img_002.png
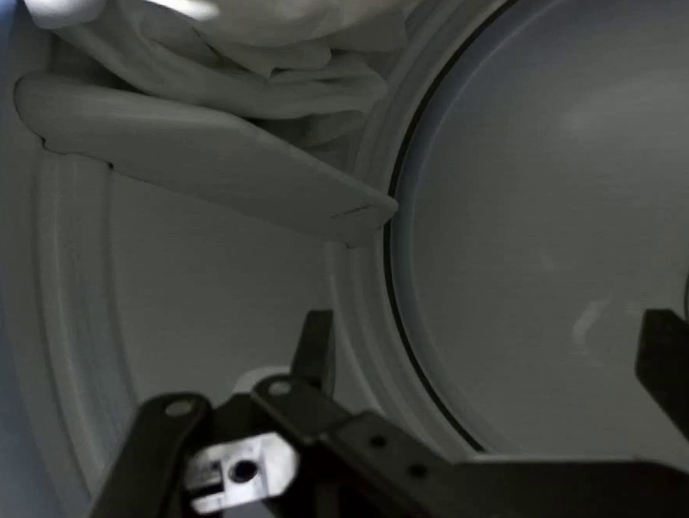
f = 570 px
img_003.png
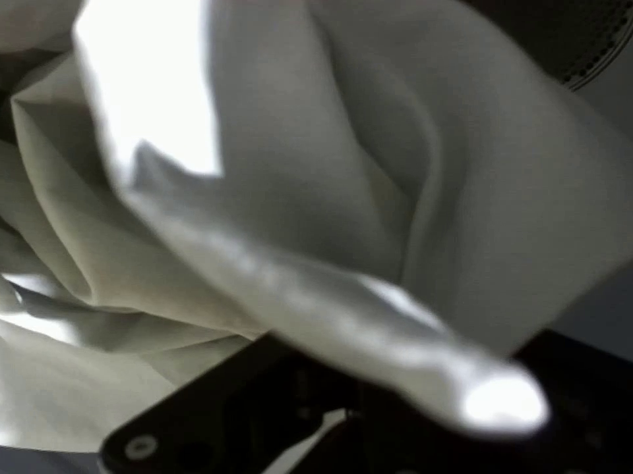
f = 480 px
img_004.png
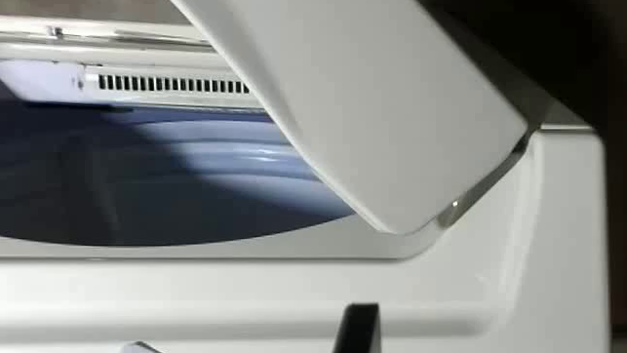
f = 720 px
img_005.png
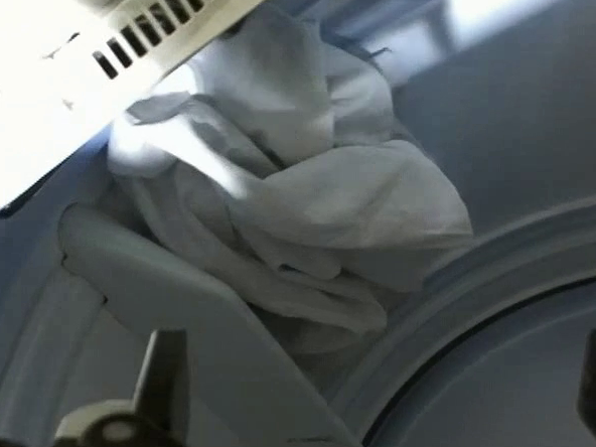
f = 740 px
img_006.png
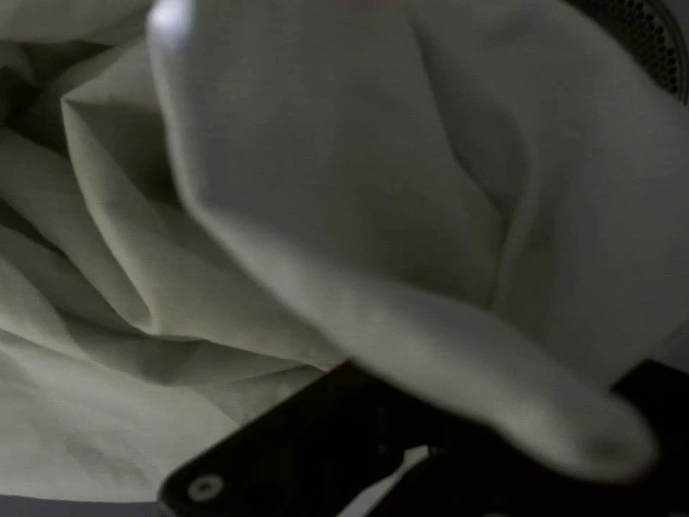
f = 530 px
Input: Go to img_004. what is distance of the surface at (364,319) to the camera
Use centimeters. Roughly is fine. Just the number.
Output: 15
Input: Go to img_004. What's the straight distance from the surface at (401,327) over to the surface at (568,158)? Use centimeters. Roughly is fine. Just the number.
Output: 17
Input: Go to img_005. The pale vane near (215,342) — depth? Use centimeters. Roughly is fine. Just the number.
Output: 57
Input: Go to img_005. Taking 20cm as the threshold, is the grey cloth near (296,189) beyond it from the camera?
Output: yes
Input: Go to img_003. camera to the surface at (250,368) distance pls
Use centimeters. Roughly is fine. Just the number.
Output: 10
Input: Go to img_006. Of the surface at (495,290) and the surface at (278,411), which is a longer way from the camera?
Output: surface at (495,290)
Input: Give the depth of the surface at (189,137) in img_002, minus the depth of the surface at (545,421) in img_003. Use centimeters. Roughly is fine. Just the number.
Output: 33
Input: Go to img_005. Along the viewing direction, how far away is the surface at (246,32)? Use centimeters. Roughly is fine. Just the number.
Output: 54
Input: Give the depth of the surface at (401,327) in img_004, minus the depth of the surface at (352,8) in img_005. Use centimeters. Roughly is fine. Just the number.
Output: -10
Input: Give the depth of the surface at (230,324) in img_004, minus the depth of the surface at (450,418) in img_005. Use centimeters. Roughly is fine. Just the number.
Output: -26
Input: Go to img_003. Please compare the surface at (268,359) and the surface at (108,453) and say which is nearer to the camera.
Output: surface at (108,453)
